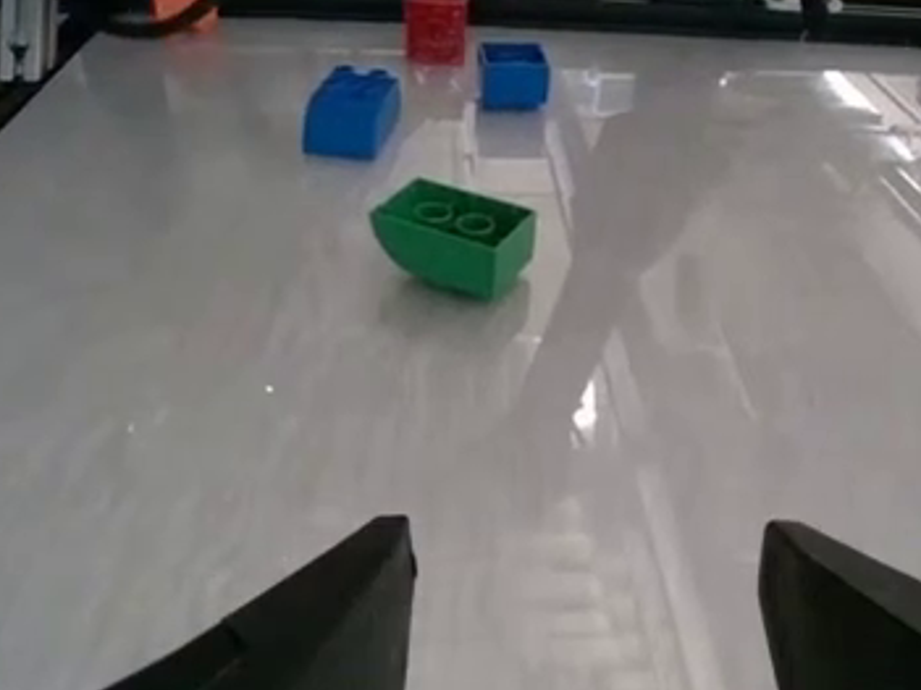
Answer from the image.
longest side of the green block @ (457,234): 5.4 centimetres.
more remote of the green block @ (457,234) and the red block @ (434,9): The red block.
